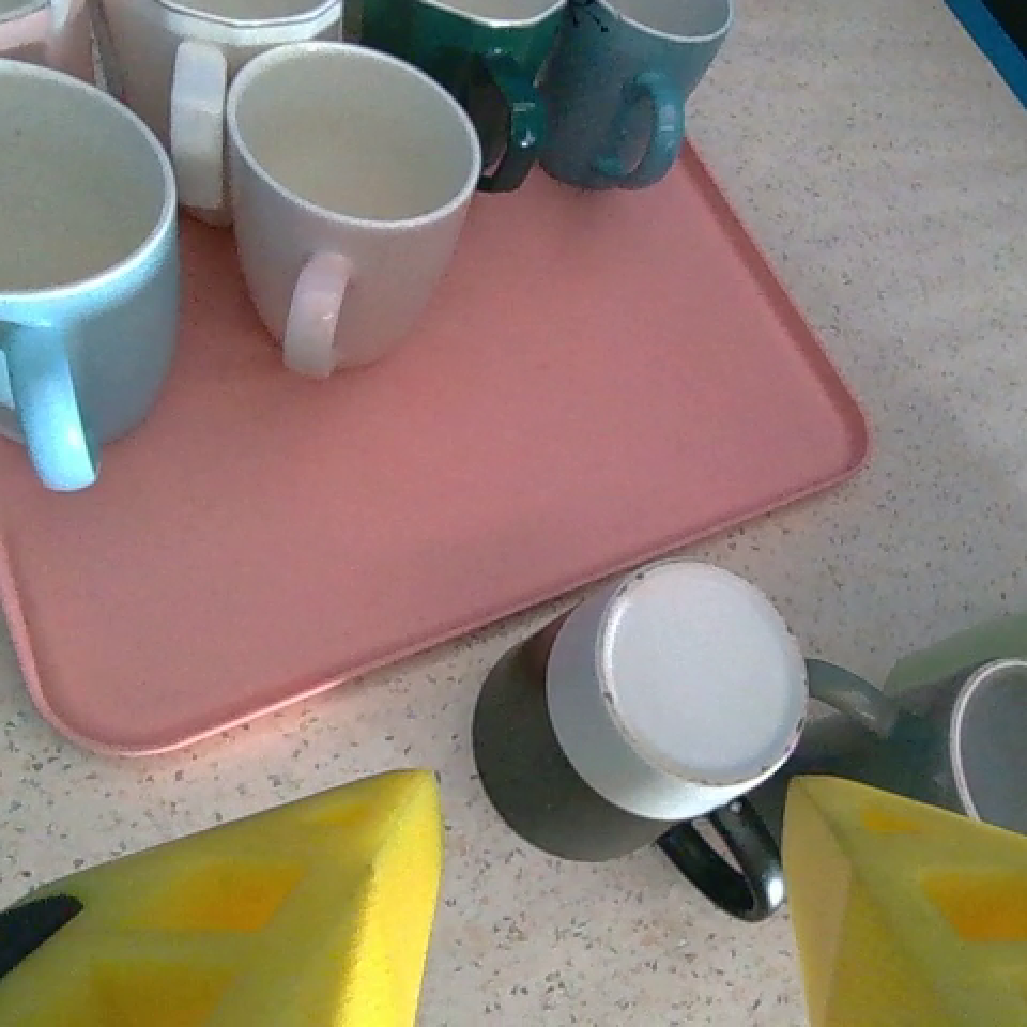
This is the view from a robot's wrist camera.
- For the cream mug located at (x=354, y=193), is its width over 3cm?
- Yes.
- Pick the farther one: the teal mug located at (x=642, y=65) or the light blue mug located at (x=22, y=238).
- The teal mug.
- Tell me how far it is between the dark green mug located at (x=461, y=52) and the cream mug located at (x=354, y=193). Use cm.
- 7.0cm.
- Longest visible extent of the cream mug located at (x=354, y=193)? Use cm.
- 11.3cm.
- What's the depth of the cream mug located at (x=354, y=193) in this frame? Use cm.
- 29.9cm.
